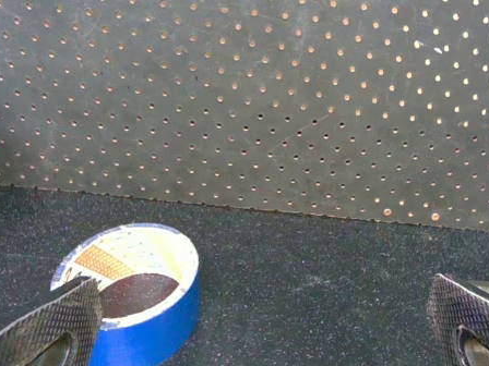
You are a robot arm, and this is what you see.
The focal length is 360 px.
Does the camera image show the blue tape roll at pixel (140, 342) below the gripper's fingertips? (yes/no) Yes
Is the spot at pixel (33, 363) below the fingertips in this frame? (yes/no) Yes
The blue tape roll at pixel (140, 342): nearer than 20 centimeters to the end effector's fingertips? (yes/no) Yes
